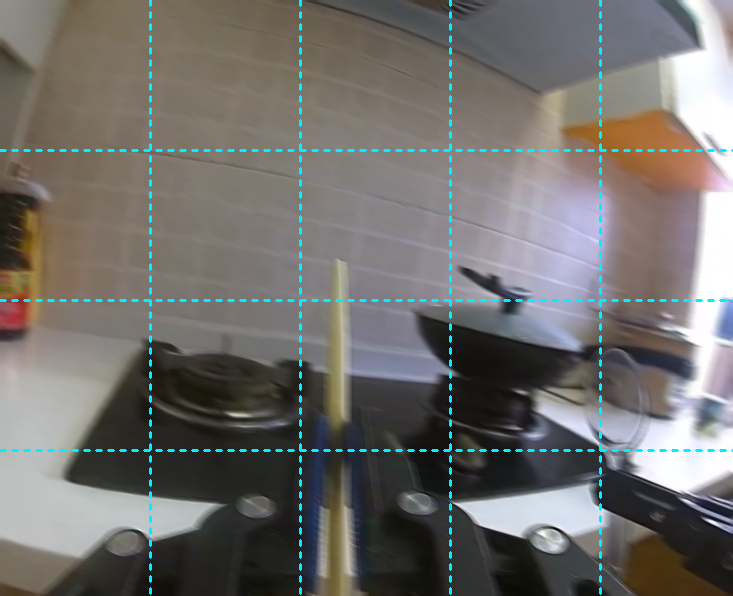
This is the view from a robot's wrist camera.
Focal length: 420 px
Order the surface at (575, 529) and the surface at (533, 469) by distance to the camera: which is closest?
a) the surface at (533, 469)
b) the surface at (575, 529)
b
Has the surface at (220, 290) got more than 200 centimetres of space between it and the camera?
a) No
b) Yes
a
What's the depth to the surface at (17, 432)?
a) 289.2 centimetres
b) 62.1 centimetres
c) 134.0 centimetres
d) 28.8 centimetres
d
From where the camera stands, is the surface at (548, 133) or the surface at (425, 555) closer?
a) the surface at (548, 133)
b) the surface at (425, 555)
b
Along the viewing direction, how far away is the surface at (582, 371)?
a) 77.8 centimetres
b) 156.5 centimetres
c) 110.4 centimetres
c
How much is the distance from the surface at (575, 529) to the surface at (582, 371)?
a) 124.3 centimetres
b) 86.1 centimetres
b
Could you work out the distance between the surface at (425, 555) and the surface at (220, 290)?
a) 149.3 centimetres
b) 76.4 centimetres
b
